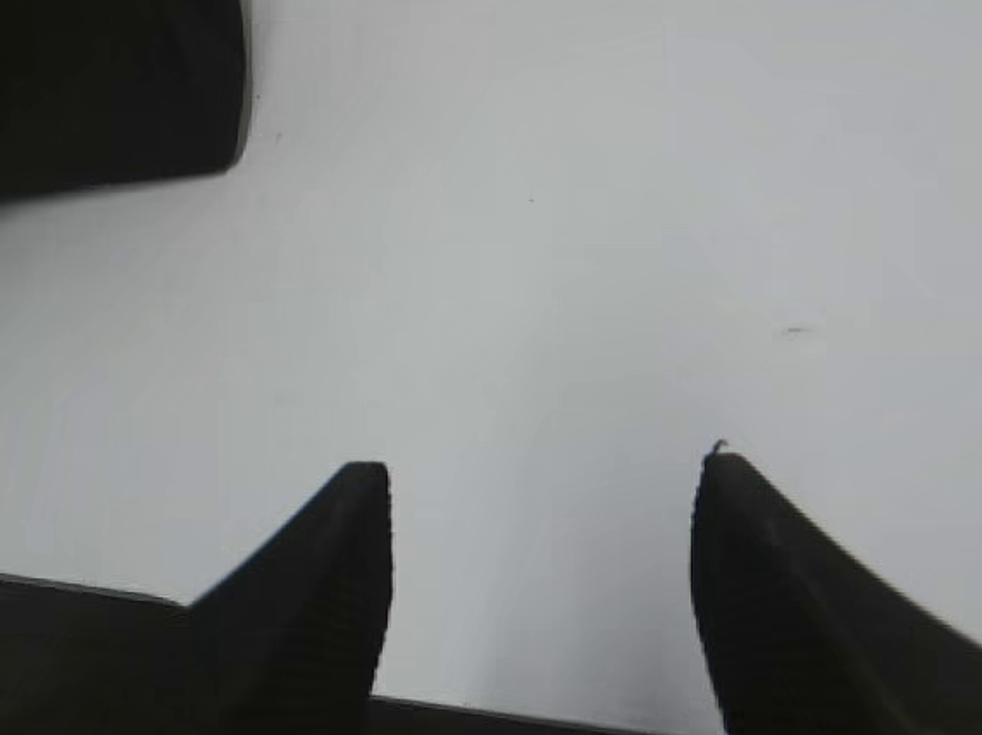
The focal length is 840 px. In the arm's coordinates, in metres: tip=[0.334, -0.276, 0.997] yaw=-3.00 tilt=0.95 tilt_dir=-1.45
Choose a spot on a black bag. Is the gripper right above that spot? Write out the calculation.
Black bag: pixel (121, 57)
Going straight down, the gripper lands at: (520, 719)
Gap right in the picture ≈ -0.174 m
Gap up in the picture ≈ 0.260 m
Picture right, in the arm's axes = (cos(yaw), sin(yaw)) = (cos(-3.00), sin(-3.00)) = (-0.990, -0.141)
Picture up, in the arm's axes = (-sin(yaw), cos(yaw)) = (0.141, -0.990)
Move = gap right × picture right + gap up × picture up = -0.174 × (-0.990, -0.141) + 0.260 × (0.141, -0.990) = (0.209, -0.233) m
Goal = tip + move = (0.334, -0.276) + (0.209, -0.233) = (0.543, -0.509) m
Length of the move = √(0.209² + (-0.233)²) = 0.313 m
Lined up (within 0.02 m)? 0.313 ≥ 0.02, so no
